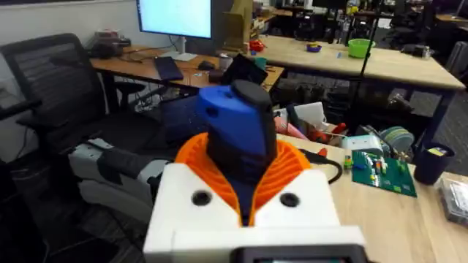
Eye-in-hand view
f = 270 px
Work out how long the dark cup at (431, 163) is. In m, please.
0.119 m
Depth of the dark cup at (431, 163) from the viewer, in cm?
71.3 cm
